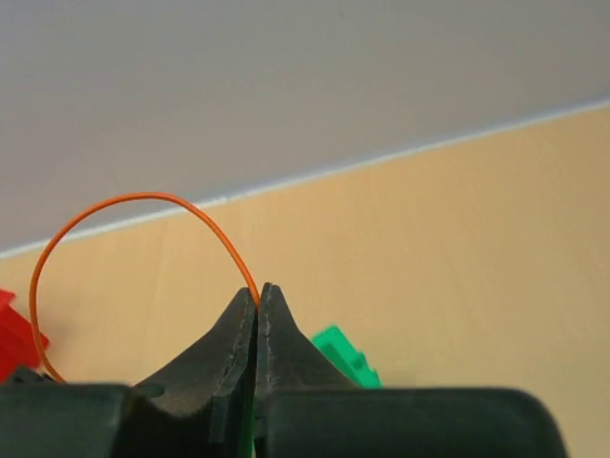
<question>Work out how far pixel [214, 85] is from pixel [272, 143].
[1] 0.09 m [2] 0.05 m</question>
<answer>[1] 0.09 m</answer>
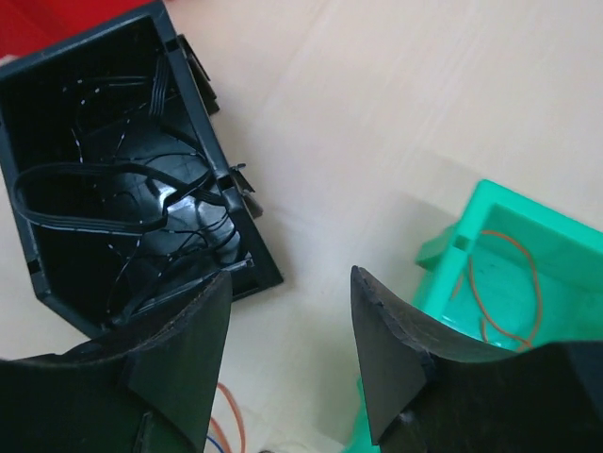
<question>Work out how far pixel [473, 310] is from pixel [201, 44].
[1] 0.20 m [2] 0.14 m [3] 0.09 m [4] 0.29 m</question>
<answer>[4] 0.29 m</answer>
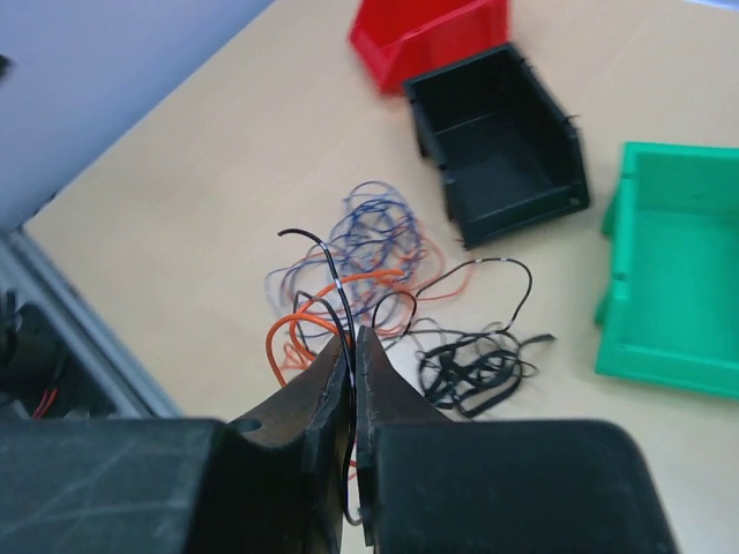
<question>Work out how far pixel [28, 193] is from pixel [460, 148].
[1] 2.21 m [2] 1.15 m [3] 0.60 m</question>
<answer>[3] 0.60 m</answer>
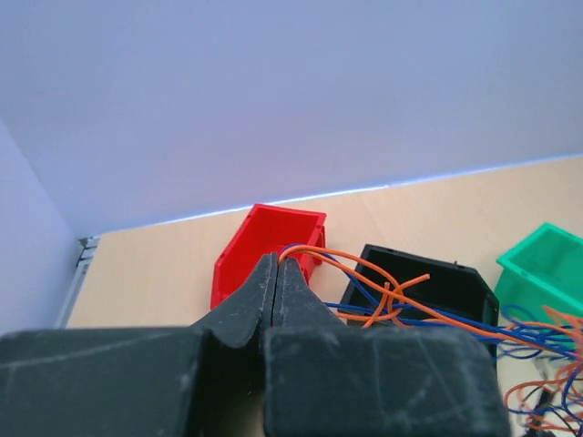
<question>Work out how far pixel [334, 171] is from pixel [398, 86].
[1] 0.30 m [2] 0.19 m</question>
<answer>[2] 0.19 m</answer>
